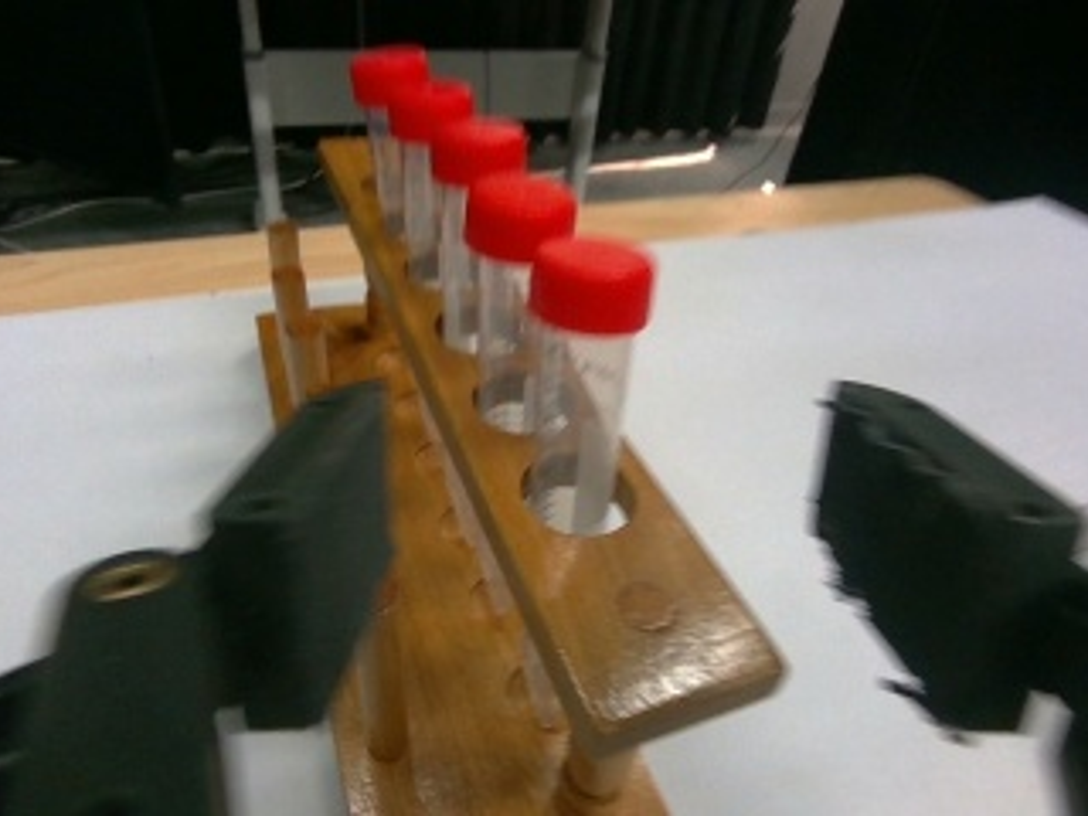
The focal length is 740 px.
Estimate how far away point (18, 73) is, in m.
1.494
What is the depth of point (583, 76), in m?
1.694
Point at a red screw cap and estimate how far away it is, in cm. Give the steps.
Location: (589, 297)
Edge pixels: (536, 276), (650, 295)
Size in pixels = √((650 − 536)² + (295 − 276)²) = 116 px
Actual size ≈ 1.8 cm
Depth = focal length × actual size / size in pixels = 740 × 1.8 / 116 = 11.5 cm
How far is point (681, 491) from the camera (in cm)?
27.2
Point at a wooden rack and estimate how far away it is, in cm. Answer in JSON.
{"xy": [634, 620], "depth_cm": 12.2}
